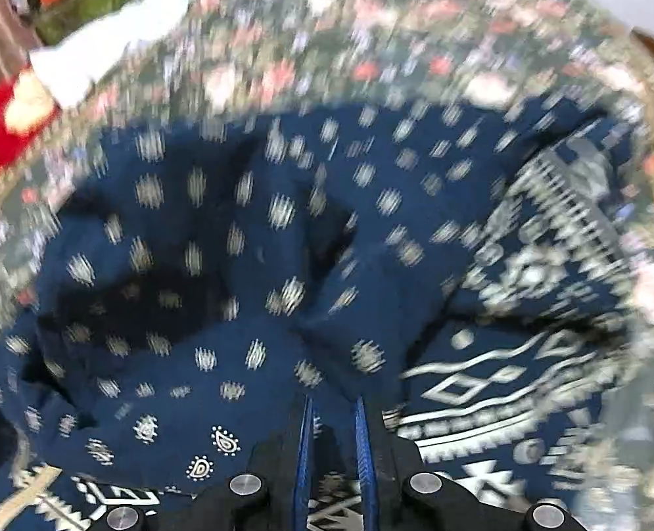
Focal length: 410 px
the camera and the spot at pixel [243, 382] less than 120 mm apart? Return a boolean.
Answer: false
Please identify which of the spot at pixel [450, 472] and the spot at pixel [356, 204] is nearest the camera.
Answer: the spot at pixel [450, 472]
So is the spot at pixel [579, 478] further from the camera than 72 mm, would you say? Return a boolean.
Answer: true
